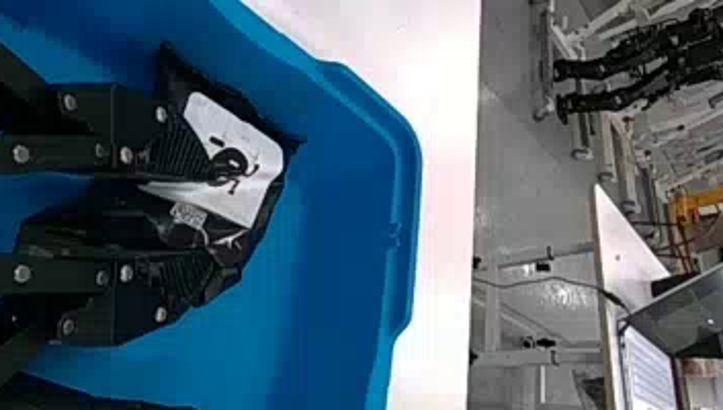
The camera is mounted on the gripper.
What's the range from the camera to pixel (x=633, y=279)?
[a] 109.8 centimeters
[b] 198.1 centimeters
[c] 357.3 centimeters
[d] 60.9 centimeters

[a] 109.8 centimeters

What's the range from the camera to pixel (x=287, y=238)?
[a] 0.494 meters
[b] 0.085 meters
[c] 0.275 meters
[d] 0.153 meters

[c] 0.275 meters

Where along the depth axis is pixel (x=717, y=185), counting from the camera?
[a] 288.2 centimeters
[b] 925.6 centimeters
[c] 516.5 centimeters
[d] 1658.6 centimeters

[c] 516.5 centimeters

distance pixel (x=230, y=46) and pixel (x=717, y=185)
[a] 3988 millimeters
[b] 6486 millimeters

[b] 6486 millimeters

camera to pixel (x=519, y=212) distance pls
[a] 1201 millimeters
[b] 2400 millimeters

[b] 2400 millimeters

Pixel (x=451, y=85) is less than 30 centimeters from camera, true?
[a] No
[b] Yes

[a] No

